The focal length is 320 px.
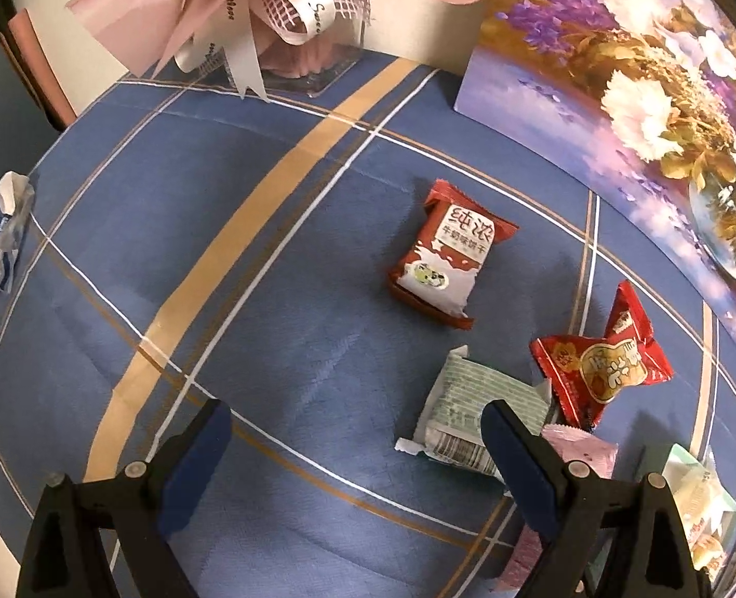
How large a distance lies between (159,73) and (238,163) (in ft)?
0.928

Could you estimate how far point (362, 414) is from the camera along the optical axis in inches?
6.23

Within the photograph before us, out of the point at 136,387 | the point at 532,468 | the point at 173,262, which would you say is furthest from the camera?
the point at 173,262

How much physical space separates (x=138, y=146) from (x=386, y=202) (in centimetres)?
24.9

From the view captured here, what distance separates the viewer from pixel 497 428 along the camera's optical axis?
0.094 m

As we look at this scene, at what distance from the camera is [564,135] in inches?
8.34

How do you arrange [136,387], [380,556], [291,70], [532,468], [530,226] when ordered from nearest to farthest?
[532,468] → [380,556] → [136,387] → [530,226] → [291,70]

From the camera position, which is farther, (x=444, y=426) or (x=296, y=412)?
(x=296, y=412)

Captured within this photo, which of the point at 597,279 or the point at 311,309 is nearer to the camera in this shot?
the point at 311,309

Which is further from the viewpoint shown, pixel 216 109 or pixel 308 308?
pixel 216 109

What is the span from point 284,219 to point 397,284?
0.087 meters

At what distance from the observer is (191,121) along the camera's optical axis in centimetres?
23.5

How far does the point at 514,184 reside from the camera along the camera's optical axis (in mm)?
223

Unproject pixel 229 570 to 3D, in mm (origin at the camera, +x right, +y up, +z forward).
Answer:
(-77, -153, 118)

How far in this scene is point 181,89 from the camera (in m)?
0.260

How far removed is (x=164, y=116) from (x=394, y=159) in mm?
246

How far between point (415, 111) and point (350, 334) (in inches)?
8.16

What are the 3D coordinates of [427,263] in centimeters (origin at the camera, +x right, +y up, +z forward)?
(3.1, 1.9, 16.4)

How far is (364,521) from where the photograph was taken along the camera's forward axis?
13.7cm

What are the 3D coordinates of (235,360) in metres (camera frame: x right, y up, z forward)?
(-0.073, -0.034, 0.163)

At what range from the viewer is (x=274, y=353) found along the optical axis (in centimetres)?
16.7

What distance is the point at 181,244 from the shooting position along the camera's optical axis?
187mm

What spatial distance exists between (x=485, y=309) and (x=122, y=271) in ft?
0.807
